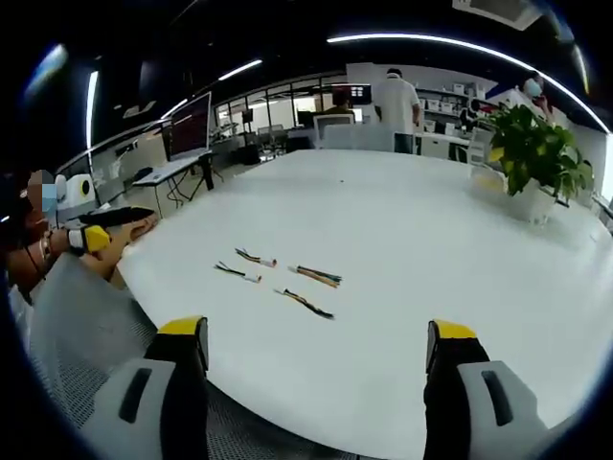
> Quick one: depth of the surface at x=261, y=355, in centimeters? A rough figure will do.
Around 19 centimeters.
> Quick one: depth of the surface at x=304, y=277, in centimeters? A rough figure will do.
Around 29 centimeters.
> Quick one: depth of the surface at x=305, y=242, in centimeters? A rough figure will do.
Around 36 centimeters.
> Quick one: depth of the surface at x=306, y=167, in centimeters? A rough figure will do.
Around 83 centimeters.
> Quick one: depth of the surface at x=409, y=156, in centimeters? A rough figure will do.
Around 94 centimeters.
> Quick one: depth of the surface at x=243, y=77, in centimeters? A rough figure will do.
Around 431 centimeters.
